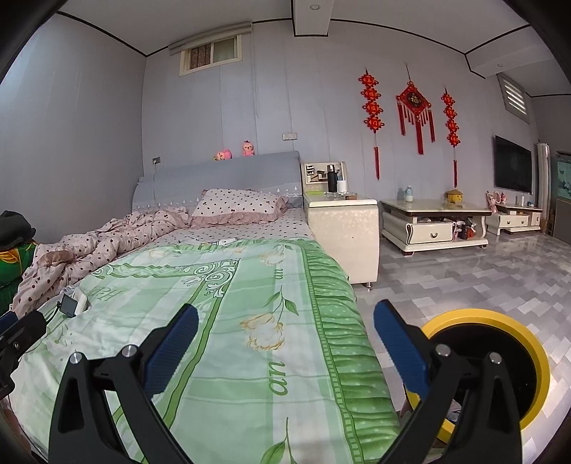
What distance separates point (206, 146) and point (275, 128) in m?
0.84

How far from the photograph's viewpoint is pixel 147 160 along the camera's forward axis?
2371 millimetres

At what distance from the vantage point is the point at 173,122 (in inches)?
87.74

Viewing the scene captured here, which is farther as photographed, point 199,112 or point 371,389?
point 199,112

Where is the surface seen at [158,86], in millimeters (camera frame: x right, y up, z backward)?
(-1733, 2144, -2054)

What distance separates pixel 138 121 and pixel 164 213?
1.70 meters

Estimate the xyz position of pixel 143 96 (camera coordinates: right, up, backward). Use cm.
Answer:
(-199.6, 207.2, -208.6)

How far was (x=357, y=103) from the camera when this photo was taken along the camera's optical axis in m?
2.09

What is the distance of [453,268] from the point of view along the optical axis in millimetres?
1516

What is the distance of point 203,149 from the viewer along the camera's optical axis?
2.33m

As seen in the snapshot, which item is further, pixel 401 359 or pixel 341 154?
pixel 341 154

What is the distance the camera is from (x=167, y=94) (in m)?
2.10

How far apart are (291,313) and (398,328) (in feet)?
1.17

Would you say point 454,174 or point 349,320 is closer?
point 349,320

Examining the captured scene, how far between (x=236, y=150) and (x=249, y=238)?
151.8cm

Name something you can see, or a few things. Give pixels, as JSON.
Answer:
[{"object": "yellow-rimmed bin", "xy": [516, 363]}]

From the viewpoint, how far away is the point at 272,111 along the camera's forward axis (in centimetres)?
218.1

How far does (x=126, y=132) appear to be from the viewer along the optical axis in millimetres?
1928
